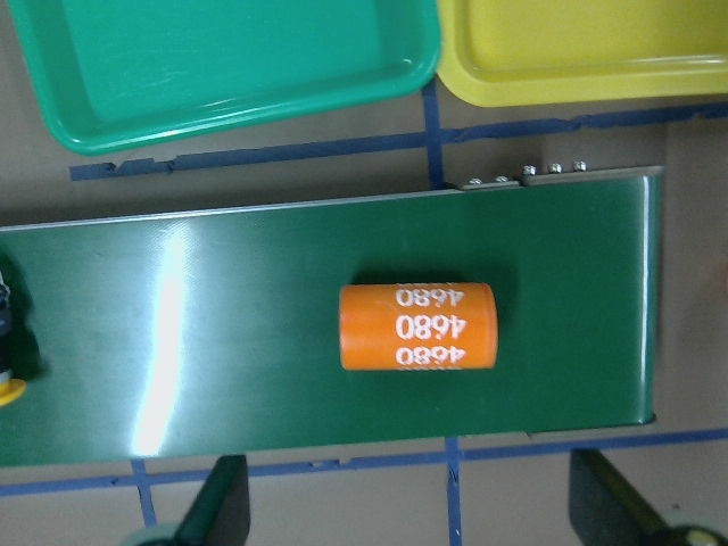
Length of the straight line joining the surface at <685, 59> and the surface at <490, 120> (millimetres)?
128 mm
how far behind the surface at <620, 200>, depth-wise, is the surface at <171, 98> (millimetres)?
55 mm
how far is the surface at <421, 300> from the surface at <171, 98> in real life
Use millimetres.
214 mm
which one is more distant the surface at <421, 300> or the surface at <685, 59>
the surface at <685, 59>
